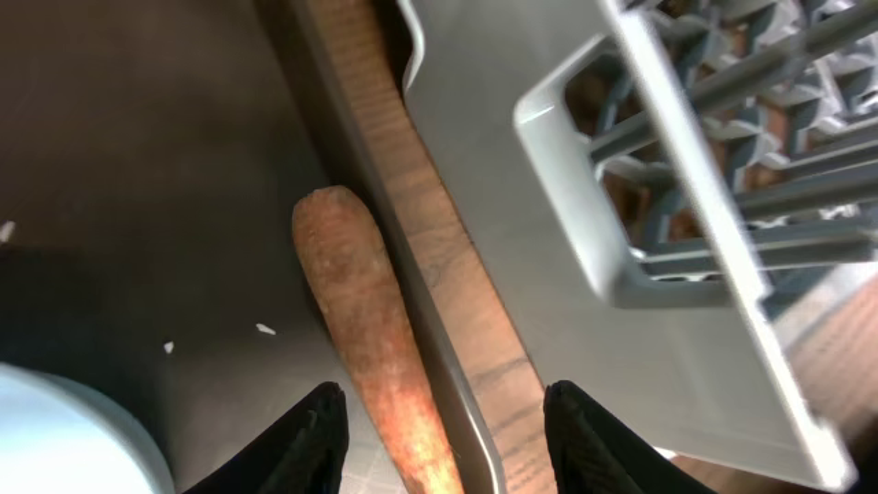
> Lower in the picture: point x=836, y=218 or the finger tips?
The finger tips
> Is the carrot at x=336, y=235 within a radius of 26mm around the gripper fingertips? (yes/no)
No
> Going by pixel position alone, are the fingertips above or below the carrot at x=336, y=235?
Below
